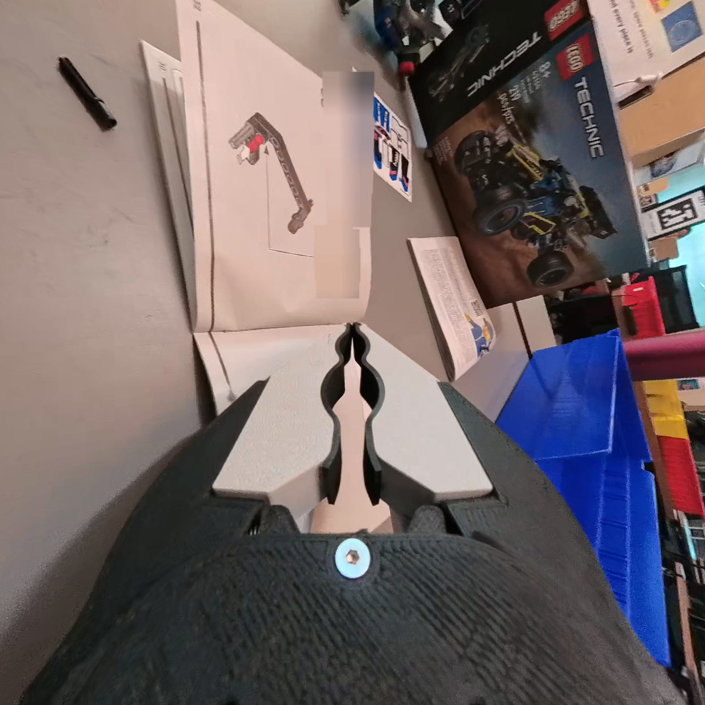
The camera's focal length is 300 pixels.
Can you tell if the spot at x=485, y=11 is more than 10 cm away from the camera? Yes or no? yes
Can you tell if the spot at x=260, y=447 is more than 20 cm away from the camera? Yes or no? no
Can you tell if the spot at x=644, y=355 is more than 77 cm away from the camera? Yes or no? no
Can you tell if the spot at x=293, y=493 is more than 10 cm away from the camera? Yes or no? no
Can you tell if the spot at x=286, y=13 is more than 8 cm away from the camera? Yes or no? yes
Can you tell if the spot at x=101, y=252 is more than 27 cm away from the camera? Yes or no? no
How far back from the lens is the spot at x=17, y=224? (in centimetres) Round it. 10
